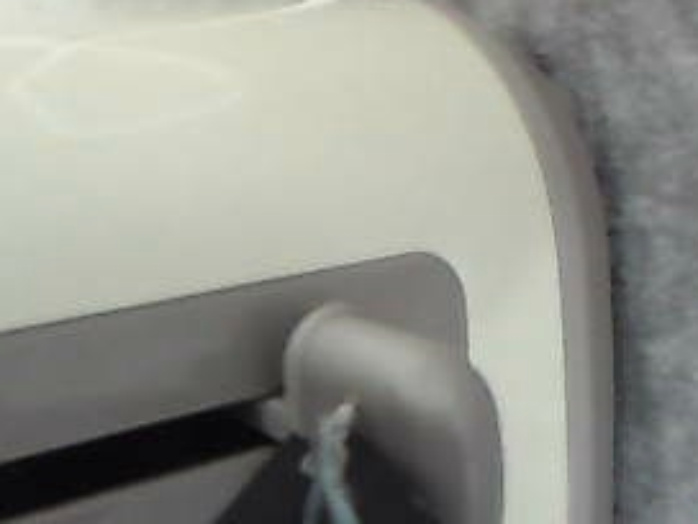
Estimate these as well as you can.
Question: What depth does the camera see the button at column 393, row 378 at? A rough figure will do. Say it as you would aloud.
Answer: thirteen centimetres

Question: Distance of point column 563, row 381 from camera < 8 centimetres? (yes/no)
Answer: no

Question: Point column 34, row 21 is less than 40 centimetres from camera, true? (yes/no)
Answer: yes

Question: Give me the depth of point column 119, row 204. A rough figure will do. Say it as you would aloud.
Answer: fourteen centimetres

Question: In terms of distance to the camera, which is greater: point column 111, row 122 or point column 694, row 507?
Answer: point column 694, row 507

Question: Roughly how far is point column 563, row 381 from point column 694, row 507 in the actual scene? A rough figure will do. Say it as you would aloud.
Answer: three centimetres

